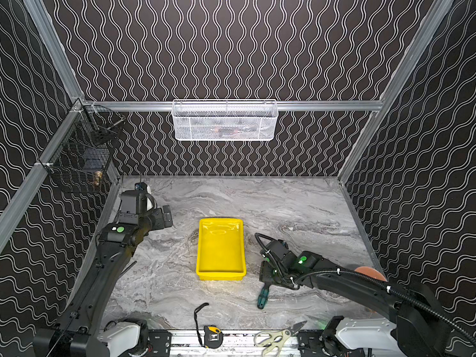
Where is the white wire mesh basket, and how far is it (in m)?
(214, 116), 0.606 m
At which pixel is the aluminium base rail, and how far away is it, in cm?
(277, 344), 75.5 cm
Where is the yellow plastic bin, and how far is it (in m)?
(221, 253), 0.971 m
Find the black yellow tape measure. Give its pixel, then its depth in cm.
(213, 336), 74.8 cm
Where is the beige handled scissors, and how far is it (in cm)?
(271, 342), 76.3 cm
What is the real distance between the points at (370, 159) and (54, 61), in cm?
128.6
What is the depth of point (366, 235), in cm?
107.0
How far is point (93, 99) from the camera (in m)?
0.943
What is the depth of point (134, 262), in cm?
94.0
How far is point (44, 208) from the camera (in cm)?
75.4
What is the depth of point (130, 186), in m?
1.195
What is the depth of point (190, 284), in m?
0.885
